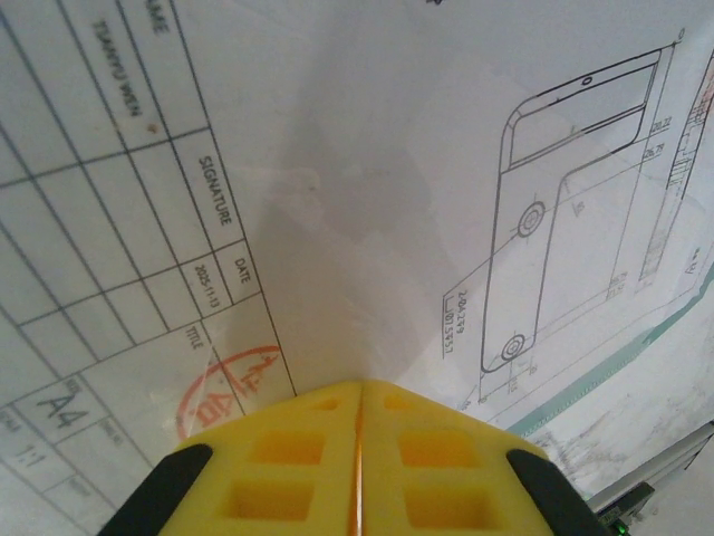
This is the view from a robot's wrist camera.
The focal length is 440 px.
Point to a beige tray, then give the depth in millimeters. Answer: not in view
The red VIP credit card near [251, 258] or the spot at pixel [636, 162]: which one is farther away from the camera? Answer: no red VIP credit card in this image
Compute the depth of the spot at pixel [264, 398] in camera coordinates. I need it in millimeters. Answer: 83
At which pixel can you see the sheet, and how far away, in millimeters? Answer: [336, 168], 69 millimetres
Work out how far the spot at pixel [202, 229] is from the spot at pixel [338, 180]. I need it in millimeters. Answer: 22
